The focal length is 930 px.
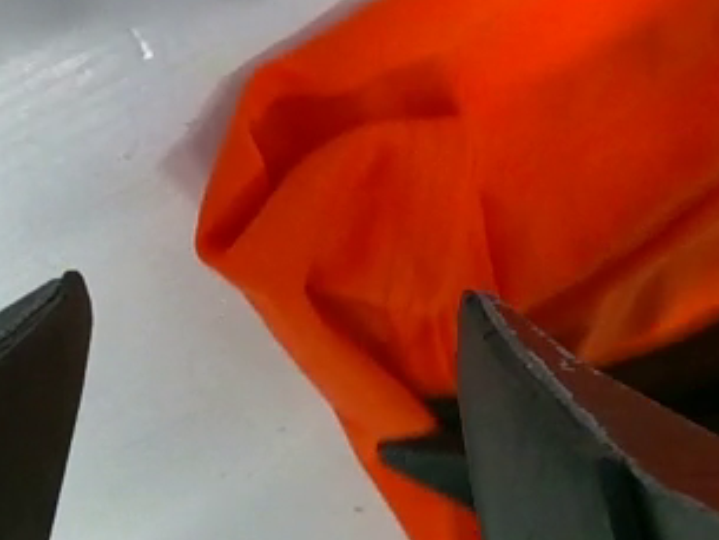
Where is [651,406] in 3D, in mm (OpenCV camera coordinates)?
(31, 14, 101)

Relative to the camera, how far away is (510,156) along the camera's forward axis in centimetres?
25.4

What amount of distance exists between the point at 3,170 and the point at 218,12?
0.191 feet

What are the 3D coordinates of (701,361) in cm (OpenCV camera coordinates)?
(7.9, 2.1, 21.9)

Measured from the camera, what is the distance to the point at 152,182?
0.697 feet

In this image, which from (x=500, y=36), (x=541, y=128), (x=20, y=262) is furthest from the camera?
(x=541, y=128)

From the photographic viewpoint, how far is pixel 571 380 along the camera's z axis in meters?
0.106

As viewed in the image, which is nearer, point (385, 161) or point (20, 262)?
point (20, 262)

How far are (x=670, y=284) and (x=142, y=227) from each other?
0.537ft

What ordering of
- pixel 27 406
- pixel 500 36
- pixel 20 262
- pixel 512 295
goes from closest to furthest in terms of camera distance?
pixel 27 406
pixel 20 262
pixel 500 36
pixel 512 295

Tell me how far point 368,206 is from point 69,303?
11.1 centimetres

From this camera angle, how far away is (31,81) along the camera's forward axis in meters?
0.188

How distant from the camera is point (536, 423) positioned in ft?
0.339

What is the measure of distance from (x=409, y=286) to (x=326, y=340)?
2.9cm

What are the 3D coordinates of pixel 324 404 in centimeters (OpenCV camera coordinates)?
(-1.1, 3.9, 27.5)

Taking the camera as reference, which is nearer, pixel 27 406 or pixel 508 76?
pixel 27 406

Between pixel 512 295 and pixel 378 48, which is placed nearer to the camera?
pixel 378 48

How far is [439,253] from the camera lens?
0.830ft

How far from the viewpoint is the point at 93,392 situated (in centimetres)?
23.8

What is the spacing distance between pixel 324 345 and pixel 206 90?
0.235 ft

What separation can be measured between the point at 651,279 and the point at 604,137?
0.052 metres

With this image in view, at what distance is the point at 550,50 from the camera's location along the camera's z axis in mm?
240

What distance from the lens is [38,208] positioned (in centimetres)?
20.4
